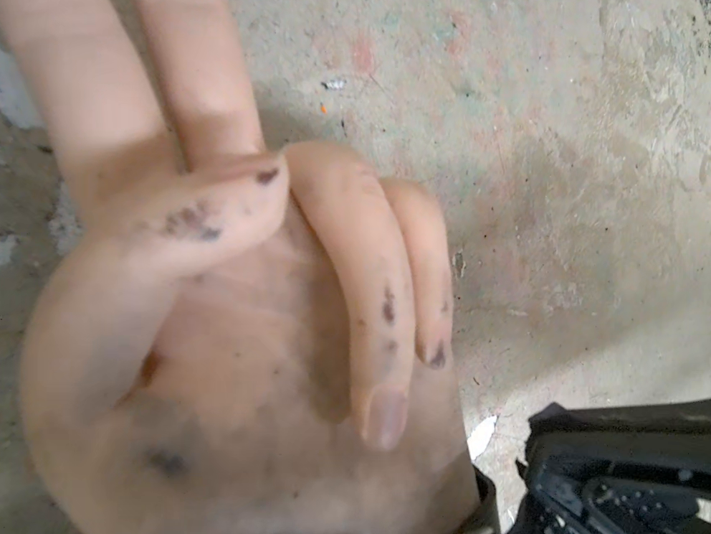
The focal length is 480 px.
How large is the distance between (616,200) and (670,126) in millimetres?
81

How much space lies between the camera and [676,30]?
0.281m

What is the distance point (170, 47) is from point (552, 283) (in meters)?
0.164

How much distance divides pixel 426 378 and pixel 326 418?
22 mm

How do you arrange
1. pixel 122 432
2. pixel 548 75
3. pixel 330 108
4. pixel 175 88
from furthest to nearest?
1. pixel 548 75
2. pixel 330 108
3. pixel 175 88
4. pixel 122 432

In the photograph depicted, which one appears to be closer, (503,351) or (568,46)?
(503,351)

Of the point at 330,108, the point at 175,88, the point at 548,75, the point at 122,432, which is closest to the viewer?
the point at 122,432

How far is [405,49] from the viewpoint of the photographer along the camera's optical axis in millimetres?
183

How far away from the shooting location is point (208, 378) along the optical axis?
9.3 centimetres

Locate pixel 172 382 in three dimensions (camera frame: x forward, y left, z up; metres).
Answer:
(0.091, 0.030, -0.019)

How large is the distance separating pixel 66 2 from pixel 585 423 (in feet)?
0.400

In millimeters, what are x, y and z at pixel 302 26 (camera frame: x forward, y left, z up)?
(166, 14, 68)

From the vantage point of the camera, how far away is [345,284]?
0.322 ft

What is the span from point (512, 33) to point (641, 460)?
181 millimetres

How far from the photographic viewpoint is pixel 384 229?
99 millimetres

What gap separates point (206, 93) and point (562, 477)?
0.106m

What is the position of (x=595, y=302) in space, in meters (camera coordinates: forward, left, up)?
(0.221, -0.119, -0.016)

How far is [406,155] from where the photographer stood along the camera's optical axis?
178mm

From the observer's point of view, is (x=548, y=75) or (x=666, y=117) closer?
(x=548, y=75)

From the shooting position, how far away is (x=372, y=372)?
9.3 cm

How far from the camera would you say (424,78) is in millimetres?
186

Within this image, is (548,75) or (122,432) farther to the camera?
(548,75)

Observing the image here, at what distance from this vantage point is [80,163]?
0.100 m
